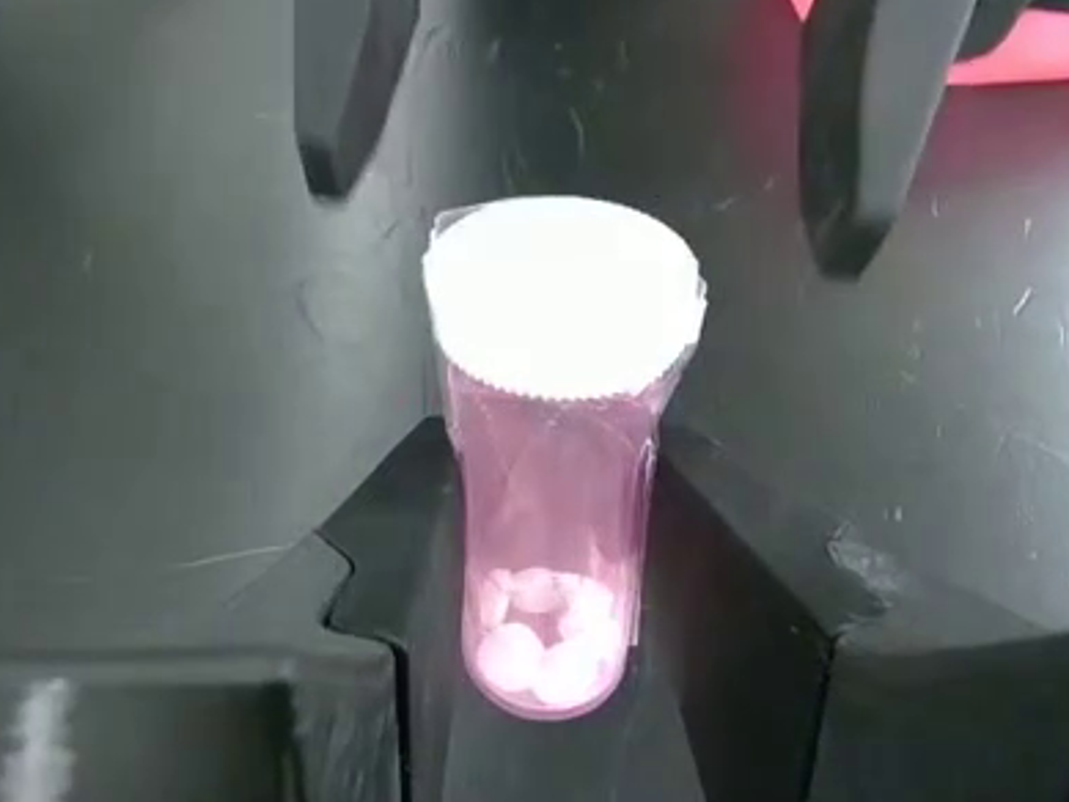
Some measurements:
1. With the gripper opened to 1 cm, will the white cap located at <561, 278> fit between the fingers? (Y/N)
N
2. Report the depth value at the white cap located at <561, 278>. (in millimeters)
~86 mm
